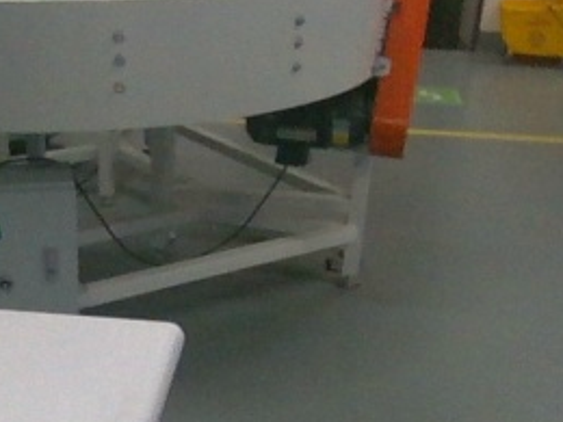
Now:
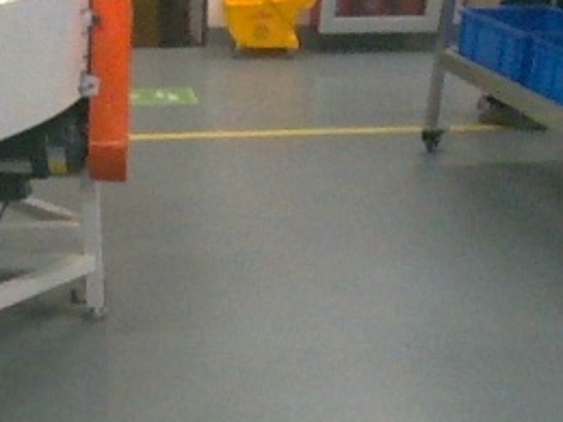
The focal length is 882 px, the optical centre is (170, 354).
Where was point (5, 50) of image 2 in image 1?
[318, 26]
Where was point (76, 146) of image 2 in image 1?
[360, 121]
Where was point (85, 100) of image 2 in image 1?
[375, 79]
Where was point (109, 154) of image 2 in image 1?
[389, 131]
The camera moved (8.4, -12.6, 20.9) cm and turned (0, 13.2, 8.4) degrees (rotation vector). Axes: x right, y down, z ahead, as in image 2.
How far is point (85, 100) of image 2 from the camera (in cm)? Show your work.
Same point in image 1: (375, 79)
Lens distortion: small
With the camera's turn undone = (375, 79) rotated by (0, -13.2, -8.4) degrees = (128, 73)
Parallax in x = 128 - 85 = 43 px
Pixels from centre = 128 - 170 = -42 px
Depth = (focal length · move right - pixels from centre · move ahead) / parallax = (882 · 8.4 - (-42) · 20.9) / 43 = (7408.8 - (-877.8)) / 43 = 8286.6 / 43 = 192.7 cm
